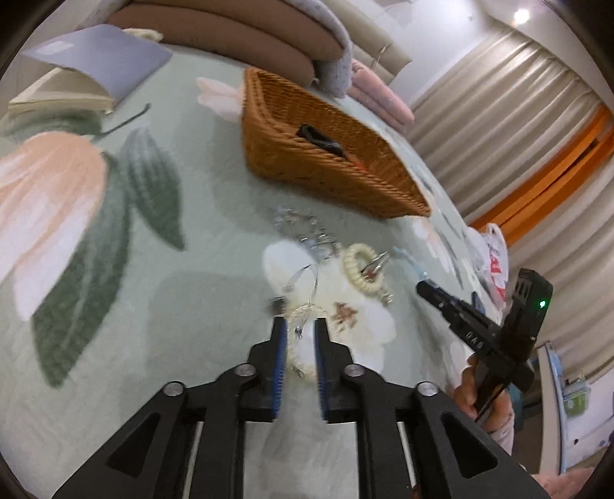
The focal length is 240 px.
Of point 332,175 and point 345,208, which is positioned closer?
point 332,175

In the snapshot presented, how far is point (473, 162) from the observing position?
4.661 feet

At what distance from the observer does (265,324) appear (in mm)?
146

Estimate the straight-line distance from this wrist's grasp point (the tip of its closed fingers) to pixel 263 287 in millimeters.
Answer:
43

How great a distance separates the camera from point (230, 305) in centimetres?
14.0

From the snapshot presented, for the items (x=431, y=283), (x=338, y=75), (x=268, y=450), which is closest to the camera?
(x=268, y=450)

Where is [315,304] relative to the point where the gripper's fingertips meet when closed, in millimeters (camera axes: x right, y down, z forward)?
(10, -3, 48)

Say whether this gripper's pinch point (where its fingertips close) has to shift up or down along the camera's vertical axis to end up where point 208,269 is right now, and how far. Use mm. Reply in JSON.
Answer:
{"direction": "up", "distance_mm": 31}

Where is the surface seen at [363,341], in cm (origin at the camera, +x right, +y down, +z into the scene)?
(5.2, 6.7, 18.9)

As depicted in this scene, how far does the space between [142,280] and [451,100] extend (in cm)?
250.4

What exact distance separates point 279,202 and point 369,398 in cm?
18.6

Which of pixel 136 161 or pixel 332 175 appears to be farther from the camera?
pixel 332 175

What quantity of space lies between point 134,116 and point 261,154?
0.481ft

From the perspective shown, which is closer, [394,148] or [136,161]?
[136,161]

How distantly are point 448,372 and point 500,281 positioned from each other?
0.727m

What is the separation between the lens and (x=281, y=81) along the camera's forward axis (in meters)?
0.251

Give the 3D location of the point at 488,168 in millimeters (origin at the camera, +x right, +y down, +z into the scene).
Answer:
(1464, -742, 1320)

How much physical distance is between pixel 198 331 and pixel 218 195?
0.108 m

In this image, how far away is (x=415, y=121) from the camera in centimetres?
184.4

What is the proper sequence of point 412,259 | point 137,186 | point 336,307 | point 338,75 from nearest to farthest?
point 137,186 < point 336,307 < point 412,259 < point 338,75

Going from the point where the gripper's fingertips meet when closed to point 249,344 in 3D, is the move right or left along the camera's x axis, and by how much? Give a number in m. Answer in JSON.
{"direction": "left", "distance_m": 0.031}

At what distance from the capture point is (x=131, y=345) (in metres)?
0.093

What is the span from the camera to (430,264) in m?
0.377

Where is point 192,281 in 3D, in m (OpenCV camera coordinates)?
(-0.066, 0.011, 0.132)

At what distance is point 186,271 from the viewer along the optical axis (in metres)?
0.133

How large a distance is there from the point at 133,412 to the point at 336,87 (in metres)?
0.910

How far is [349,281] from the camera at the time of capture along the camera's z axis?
0.715 ft
